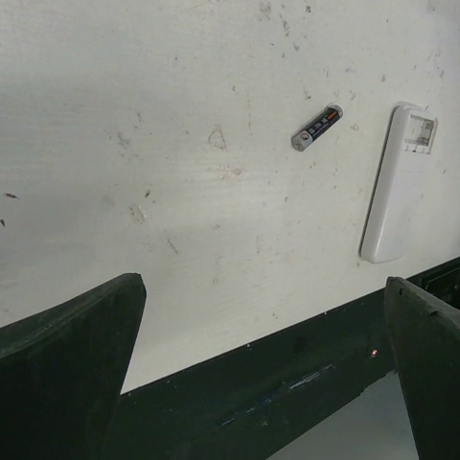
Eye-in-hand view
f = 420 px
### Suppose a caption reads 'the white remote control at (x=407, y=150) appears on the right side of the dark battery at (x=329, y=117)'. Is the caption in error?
no

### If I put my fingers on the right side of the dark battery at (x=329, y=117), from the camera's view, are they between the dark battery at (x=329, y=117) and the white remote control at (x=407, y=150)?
yes

